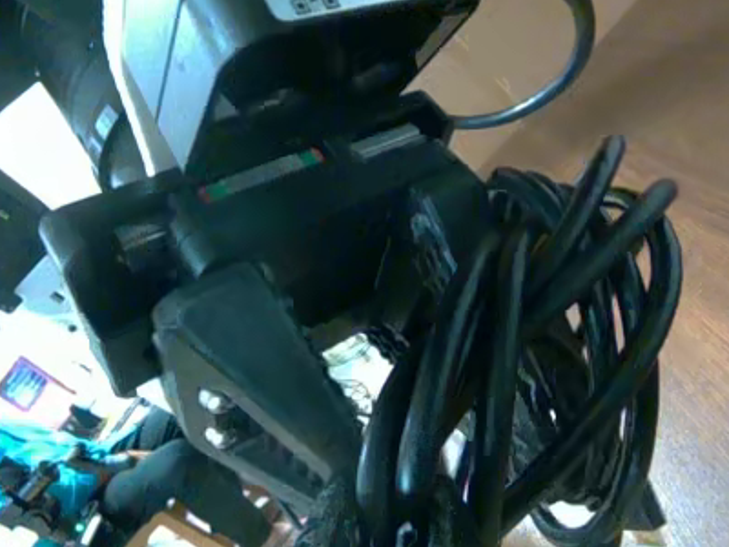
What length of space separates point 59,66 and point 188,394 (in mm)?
103

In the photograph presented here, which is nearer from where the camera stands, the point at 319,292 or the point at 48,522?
the point at 319,292

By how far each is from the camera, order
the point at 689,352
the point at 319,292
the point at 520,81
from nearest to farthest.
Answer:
the point at 319,292 → the point at 689,352 → the point at 520,81

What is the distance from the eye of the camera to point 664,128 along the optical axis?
586 millimetres

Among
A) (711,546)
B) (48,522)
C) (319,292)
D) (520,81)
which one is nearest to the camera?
(319,292)

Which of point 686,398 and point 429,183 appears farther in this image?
point 686,398

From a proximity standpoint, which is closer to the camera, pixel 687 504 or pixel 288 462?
pixel 288 462

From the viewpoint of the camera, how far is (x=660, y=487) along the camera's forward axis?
0.342m

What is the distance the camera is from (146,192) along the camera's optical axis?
0.127 metres

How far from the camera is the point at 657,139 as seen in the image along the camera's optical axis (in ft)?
1.923

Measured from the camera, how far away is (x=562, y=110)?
0.831 metres

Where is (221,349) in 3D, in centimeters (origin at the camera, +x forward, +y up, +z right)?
(11.3, -1.4, -2.7)

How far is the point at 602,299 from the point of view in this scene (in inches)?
4.61

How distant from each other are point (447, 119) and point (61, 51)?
11.0 centimetres

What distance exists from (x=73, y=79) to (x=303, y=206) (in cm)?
8.5

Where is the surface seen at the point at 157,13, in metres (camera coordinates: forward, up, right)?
(0.101, 0.043, -0.034)

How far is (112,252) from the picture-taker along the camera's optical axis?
0.125 m

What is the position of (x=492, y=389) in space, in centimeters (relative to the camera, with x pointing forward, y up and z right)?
(9.7, -1.9, 2.2)

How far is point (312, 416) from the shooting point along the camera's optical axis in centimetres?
11.2

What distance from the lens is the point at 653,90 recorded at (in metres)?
0.659

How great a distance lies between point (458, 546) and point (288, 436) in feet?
0.170

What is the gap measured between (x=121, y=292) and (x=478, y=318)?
0.078 m

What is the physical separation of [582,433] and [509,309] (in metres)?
0.030
